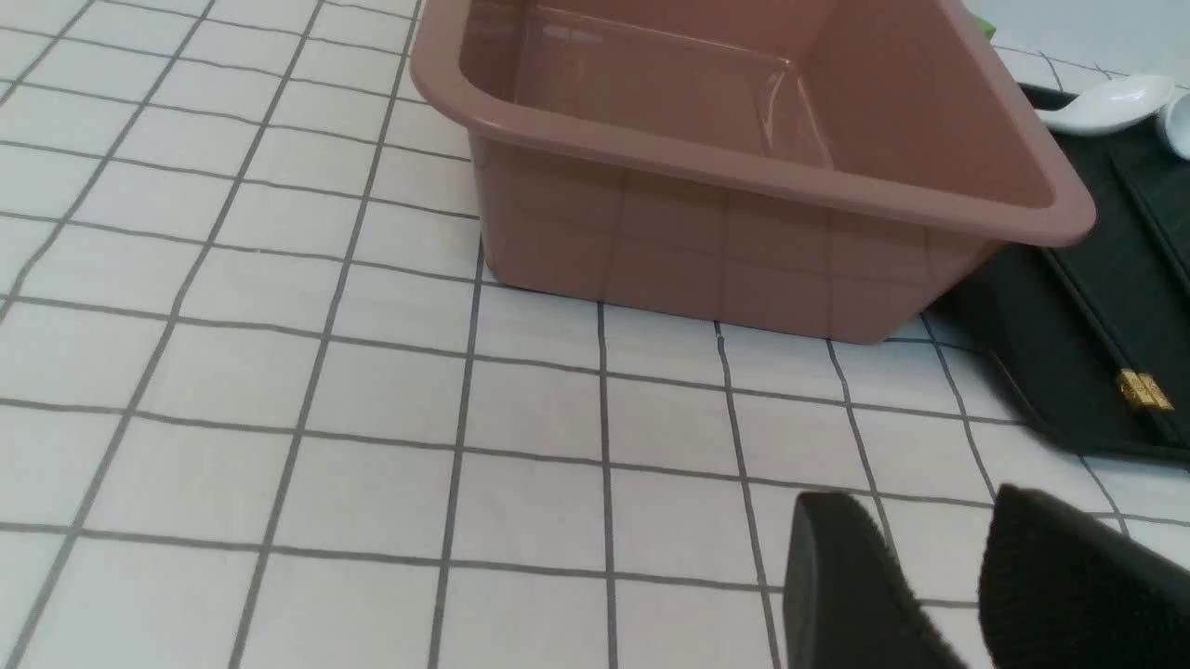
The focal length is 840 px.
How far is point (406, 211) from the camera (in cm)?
34.0
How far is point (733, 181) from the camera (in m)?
0.246
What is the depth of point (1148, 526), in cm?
31.4
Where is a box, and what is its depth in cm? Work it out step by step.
Pixel: (744, 251)
Opposite edges: (473, 171), (1075, 171)
Apparent size = 1075 - 473 = 602 px
Physical size ~ 20.8 cm
Distance = focal length * physical size / apparent size = 840 * 20.8 / 602 = 29.0 cm
